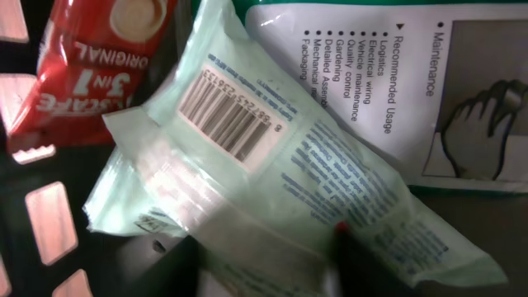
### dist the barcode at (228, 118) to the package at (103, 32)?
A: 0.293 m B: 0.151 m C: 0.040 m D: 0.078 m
C: 0.040 m

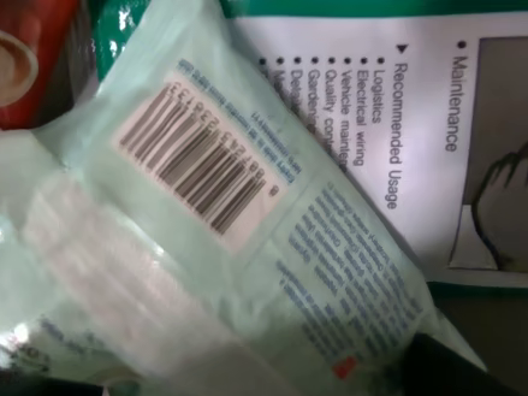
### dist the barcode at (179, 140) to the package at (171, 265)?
0.024 m

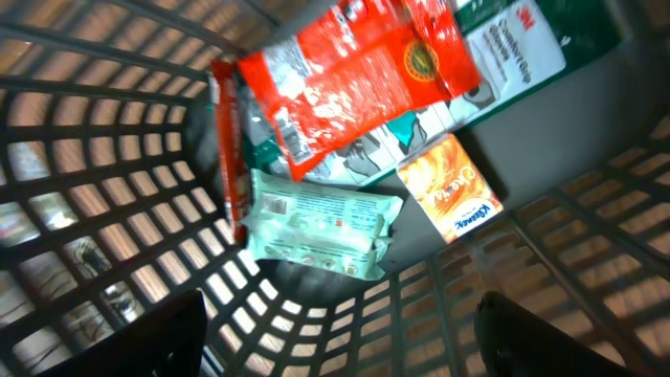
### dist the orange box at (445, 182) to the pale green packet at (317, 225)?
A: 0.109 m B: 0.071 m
A: 0.109 m

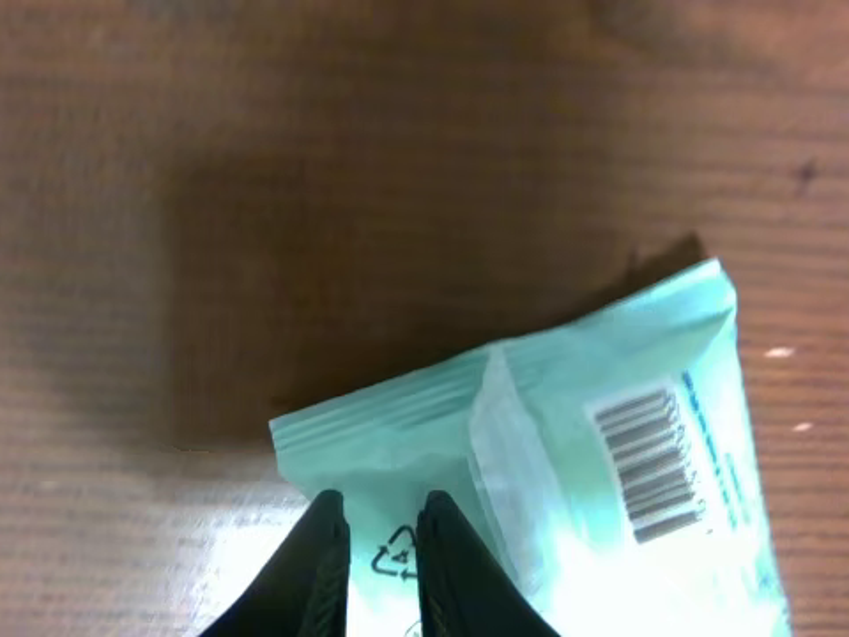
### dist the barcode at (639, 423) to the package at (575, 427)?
0.012 m

